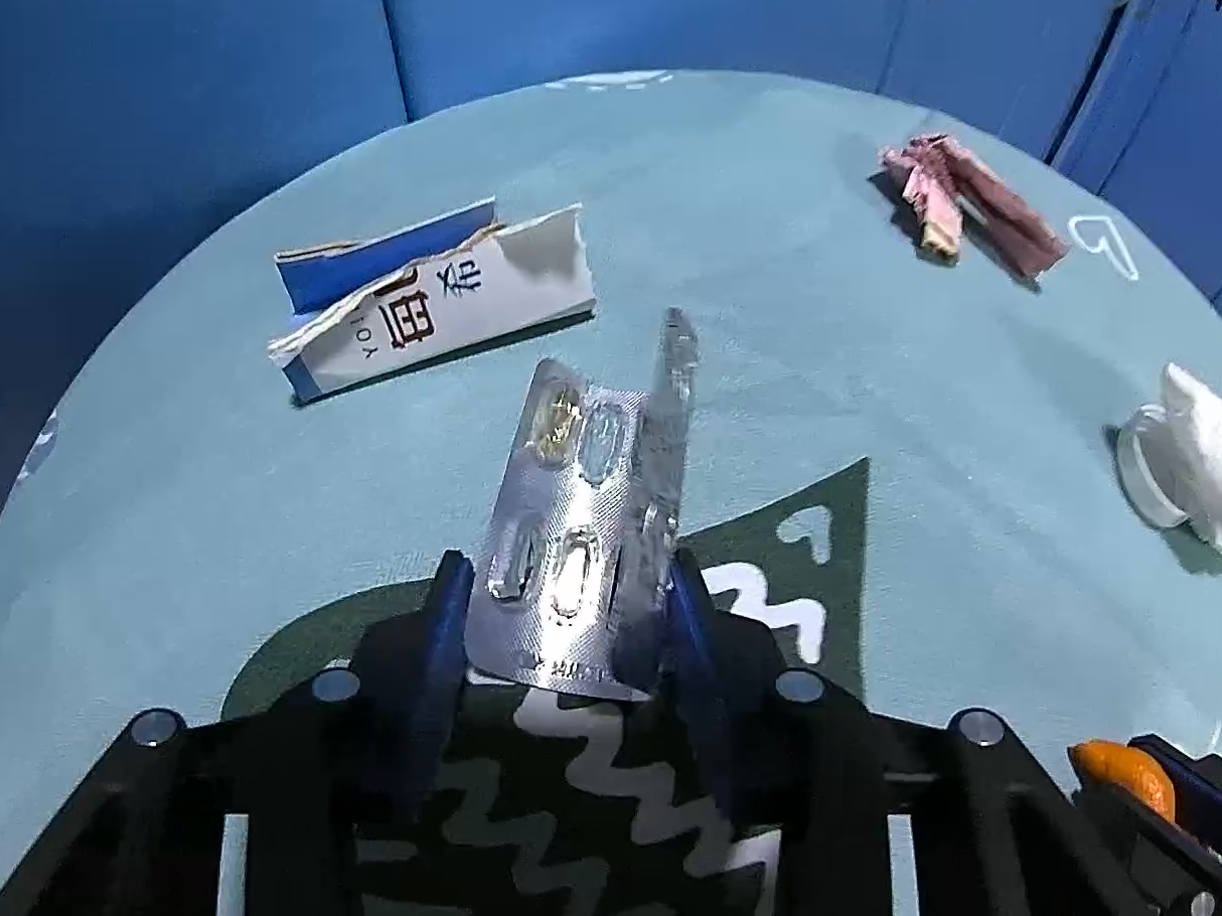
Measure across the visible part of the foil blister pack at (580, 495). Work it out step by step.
True size: about 3.8 cm
Edges: (501, 483), (678, 510)
Size in the image = sqrt((678 - 501)^2 + (510 - 483)^2) = 179 px
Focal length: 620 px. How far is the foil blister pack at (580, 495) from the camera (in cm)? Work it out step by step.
Depth = focal length * true size / size in the image = 620 * 3.8 / 179 = 13.2 cm
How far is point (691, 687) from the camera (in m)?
0.088
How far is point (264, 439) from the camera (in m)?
0.151
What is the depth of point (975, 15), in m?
0.376
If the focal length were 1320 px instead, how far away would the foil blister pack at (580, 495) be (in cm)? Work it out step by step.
Depth = focal length * true size / size in the image = 1320 * 3.8 / 179 = 28.0 cm
